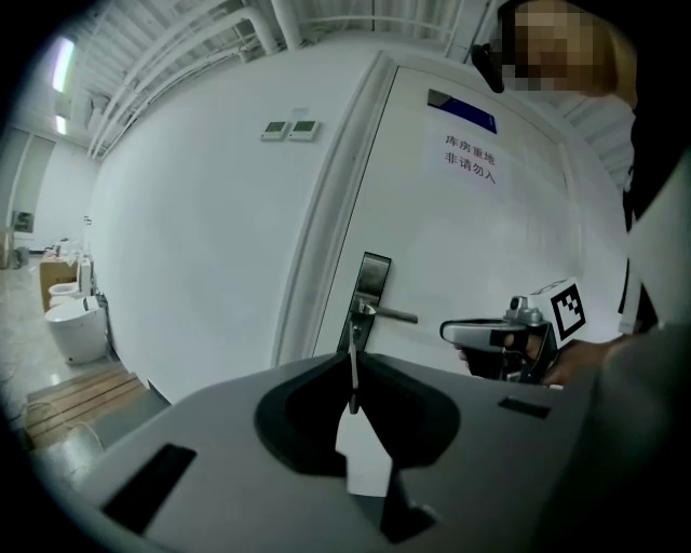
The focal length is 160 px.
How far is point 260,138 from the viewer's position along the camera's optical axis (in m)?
0.434

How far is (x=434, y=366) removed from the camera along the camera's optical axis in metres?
0.396

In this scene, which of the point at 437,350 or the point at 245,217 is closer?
the point at 437,350

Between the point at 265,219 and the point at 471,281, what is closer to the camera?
the point at 471,281

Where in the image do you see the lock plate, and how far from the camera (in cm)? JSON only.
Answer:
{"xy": [371, 284], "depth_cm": 40.5}

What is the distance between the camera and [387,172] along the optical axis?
1.341ft

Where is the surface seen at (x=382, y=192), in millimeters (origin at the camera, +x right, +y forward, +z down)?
(95, 411, -222)

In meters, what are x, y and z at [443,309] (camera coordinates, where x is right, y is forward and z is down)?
(0.256, 0.396, 0.094)

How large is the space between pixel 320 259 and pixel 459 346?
344 millimetres

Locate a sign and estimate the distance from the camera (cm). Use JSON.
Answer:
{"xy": [471, 158], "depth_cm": 38.0}

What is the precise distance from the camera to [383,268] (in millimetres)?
404

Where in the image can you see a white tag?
(365,459)

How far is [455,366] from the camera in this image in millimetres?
390

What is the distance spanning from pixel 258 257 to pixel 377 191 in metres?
0.382

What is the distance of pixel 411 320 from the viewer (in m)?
0.343

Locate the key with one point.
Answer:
(351,337)

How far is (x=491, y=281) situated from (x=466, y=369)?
27.5cm

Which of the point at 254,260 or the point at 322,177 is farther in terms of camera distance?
the point at 254,260

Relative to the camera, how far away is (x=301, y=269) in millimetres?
405

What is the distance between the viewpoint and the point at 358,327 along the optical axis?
40.7cm

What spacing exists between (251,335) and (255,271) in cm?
19.6
